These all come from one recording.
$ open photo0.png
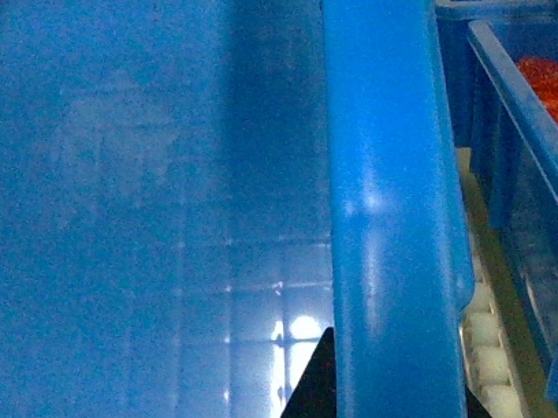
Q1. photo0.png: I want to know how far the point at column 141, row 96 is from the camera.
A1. 0.279 metres

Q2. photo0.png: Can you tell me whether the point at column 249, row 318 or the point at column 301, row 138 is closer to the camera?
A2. the point at column 249, row 318

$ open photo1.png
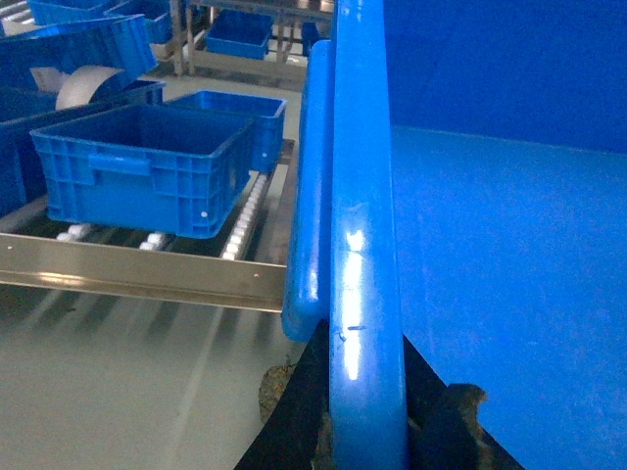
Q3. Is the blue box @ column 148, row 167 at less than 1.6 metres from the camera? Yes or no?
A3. yes

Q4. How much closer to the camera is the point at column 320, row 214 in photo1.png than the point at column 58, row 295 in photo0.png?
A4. 0.140 metres

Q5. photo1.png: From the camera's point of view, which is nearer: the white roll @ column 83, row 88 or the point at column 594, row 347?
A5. the point at column 594, row 347

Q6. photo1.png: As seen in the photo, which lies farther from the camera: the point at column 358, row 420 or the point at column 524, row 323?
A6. the point at column 524, row 323

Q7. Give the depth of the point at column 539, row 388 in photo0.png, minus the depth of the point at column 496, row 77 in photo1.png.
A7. 0.116 metres

